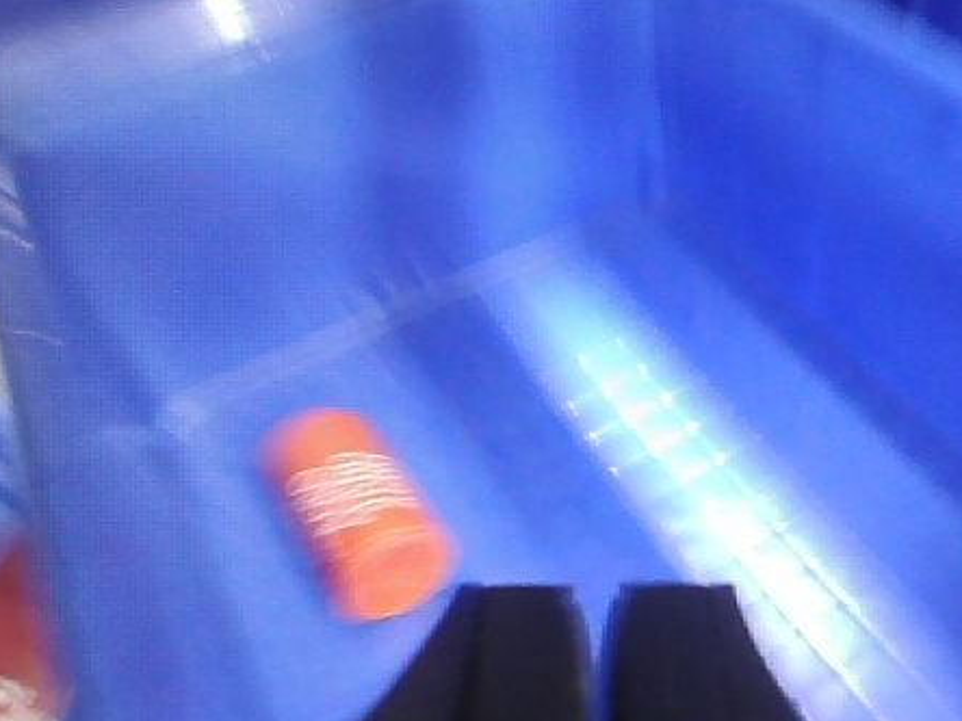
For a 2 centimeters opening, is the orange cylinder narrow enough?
no
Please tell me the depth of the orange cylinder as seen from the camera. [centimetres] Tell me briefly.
Depth: 42.6 centimeters.
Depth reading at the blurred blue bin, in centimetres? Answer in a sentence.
The depth is 41.6 centimeters.
